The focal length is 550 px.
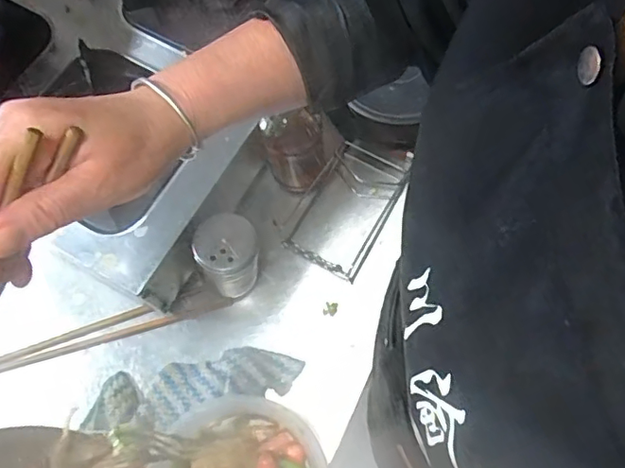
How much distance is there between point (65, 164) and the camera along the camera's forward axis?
0.270 metres

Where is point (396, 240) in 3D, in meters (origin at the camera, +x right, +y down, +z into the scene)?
(0.101, 0.008, 0.653)

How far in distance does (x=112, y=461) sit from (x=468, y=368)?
298 mm

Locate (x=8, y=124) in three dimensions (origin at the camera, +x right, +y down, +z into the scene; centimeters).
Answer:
(-14.2, -5.2, 26.1)

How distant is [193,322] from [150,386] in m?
0.080

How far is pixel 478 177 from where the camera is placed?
0.841ft

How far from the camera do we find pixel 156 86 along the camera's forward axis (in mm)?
324

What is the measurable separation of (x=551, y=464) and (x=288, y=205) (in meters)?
0.485

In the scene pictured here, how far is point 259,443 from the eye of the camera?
541 millimetres

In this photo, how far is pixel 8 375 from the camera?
24.37 inches

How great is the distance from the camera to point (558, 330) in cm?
20.2

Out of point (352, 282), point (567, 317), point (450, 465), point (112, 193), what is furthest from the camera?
point (352, 282)

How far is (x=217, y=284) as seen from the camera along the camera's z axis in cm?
64.2

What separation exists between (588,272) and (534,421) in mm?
66

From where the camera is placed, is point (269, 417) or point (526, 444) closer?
point (526, 444)

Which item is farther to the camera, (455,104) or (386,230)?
(386,230)

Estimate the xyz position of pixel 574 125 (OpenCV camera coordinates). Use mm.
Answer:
(104, -43, 211)

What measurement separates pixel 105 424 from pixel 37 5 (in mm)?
473

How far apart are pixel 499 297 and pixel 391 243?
423mm

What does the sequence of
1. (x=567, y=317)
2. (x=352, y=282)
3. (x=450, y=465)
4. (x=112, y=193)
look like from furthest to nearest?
(x=352, y=282), (x=112, y=193), (x=450, y=465), (x=567, y=317)

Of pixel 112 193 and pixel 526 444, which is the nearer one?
pixel 526 444

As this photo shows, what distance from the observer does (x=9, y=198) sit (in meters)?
0.259

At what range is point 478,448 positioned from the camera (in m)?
0.235
